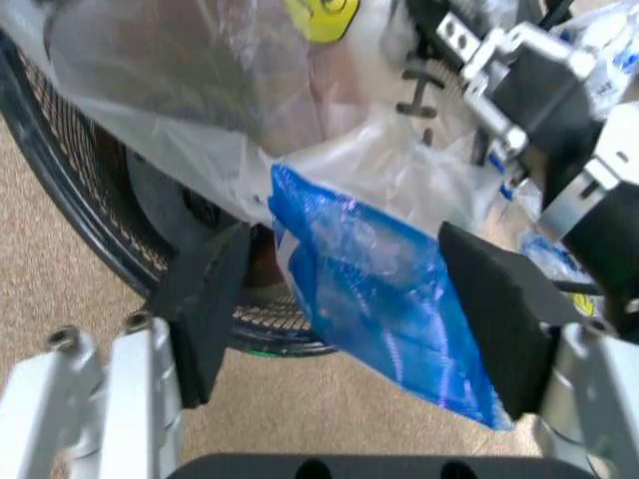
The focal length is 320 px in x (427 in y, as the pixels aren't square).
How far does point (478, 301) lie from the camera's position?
0.368ft

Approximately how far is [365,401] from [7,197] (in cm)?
50.3

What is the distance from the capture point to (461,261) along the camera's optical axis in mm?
122

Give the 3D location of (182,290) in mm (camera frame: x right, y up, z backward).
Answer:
(-42, -11, -98)

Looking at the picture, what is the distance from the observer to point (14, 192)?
0.367 m

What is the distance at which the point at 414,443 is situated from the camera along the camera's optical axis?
1.692 feet

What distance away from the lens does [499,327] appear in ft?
0.331

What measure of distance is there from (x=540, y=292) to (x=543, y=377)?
18mm

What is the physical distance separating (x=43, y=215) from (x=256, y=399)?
12.08 inches

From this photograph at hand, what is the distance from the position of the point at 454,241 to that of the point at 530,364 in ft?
0.152

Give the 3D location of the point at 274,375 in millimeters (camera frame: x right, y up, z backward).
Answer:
(-65, -137, -448)

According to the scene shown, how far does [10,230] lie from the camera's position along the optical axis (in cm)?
35.6

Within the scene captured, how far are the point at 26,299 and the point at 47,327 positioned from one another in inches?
1.26

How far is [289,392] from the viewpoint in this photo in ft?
1.477

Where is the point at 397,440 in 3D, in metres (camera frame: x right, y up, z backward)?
(0.120, -0.230, -0.503)

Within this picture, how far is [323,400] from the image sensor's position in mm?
470

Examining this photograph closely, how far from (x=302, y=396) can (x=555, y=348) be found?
0.407m

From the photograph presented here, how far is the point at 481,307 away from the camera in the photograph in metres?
0.110
